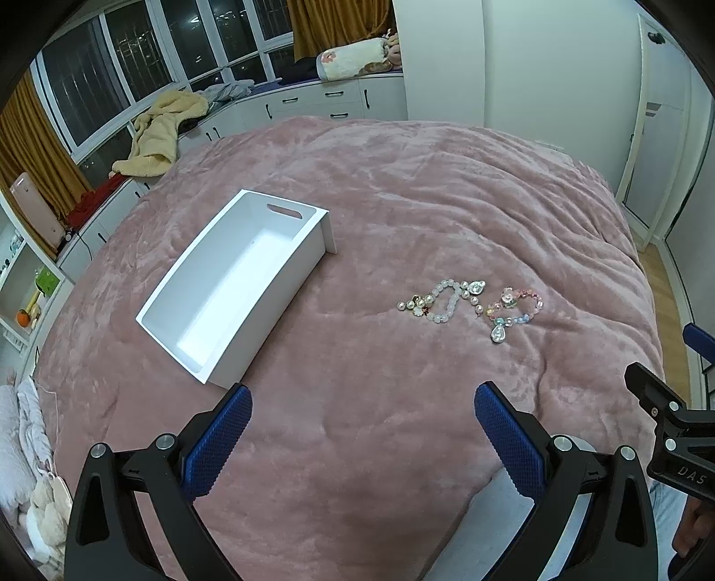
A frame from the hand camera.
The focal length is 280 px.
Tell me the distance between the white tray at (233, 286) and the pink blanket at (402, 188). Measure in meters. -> Around 0.388 metres.
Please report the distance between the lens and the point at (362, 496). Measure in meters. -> Estimated at 0.262 metres.
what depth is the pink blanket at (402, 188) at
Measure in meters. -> Somewhere near 0.532 metres.
